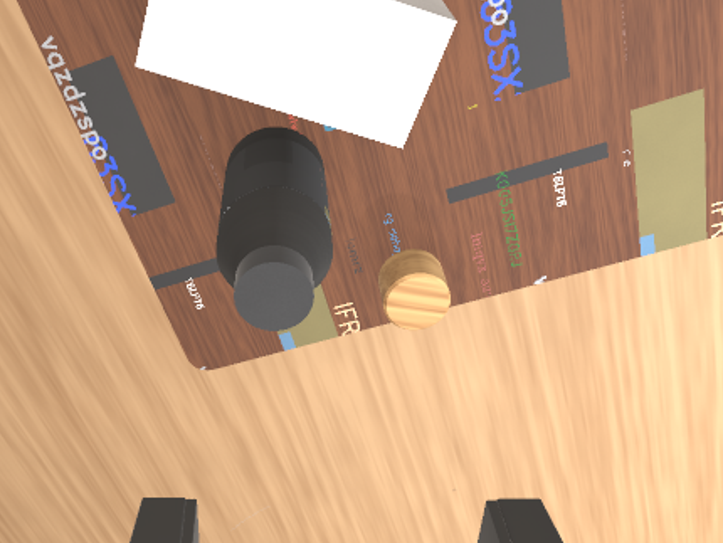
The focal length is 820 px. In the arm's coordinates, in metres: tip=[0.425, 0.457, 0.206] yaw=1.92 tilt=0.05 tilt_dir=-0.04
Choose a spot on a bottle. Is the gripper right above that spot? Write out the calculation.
Bottle: pixel (274, 227)
Spot straight below the gripper: (304, 108)
Gap right in the picture: about -0.011 m
Gap up in the picture: about -0.039 m
Picture right, in the arm's axes = (cos(yaw), sin(yaw)) = (cos(1.92), sin(1.92)) = (-0.342, 0.940)
Picture up, in the arm's axes = (-sin(yaw), cos(yaw)) = (-0.940, -0.342)
Move = gap right * picture right + gap up * picture up = -0.011 * (-0.342, 0.940) + (-0.039) * (-0.940, -0.342) = (0.040, 0.003) m
Target = tip + move = (0.425, 0.457) + (0.040, 0.003) = (0.465, 0.460) m
Length of the move = sqrt(0.040^2 + 0.003^2) = 0.040 m
Lined up (within 0.02 m)? 0.040 >= 0.02, so no
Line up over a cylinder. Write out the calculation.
Cylinder: pixel (414, 289)
Spot straight below the gripper: (304, 108)
Gap right in the picture: about 0.058 m
Gap up in the picture: about -0.103 m
Picture right, in the arm's axes = (cos(yaw), sin(yaw)) = (cos(1.92), sin(1.92)) = (-0.342, 0.940)
Picture up, in the arm's axes = (-sin(yaw), cos(yaw)) = (-0.940, -0.342)
Move = gap right * picture right + gap up * picture up = 0.058 * (-0.342, 0.940) + (-0.103) * (-0.940, -0.342) = (0.077, 0.090) m
Target = tip + move = (0.425, 0.457) + (0.077, 0.090) = (0.502, 0.547) m
Length of the move = sqrt(0.077^2 + 0.090^2) = 0.118 m
Lined up already (within 0.02 m)? 0.118 >= 0.02, so no
